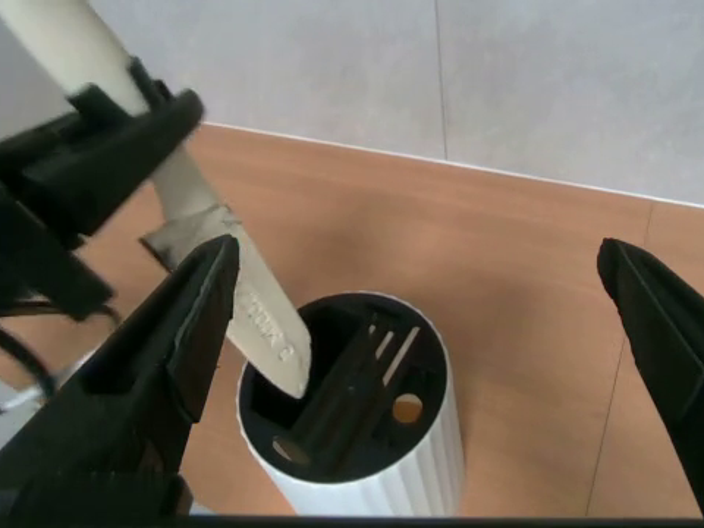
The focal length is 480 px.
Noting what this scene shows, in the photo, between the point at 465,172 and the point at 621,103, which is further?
the point at 465,172

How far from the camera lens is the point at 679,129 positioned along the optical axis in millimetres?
572

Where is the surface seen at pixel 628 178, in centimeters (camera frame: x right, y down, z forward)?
(39.4, -12.3, 65.1)

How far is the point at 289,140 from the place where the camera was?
949 mm

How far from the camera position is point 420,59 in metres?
0.682

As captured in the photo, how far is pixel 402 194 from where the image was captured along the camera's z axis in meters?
0.772

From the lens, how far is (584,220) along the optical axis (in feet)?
2.125

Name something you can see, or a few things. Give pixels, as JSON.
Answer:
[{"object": "pale flat blade", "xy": [264, 330]}]

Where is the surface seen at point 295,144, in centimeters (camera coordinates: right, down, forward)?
(-10.9, -23.2, 93.6)

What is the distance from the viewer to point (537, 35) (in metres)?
0.577

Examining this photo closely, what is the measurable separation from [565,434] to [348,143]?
2.008 ft

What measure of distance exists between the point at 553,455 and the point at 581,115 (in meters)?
0.438

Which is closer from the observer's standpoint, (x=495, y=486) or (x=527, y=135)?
(x=495, y=486)

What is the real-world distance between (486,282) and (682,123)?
1.035ft

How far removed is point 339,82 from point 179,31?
1.075ft

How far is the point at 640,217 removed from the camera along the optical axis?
2.073 feet

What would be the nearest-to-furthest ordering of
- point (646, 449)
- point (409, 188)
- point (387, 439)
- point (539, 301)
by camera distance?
point (387, 439) < point (646, 449) < point (539, 301) < point (409, 188)

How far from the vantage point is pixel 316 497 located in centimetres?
29.1
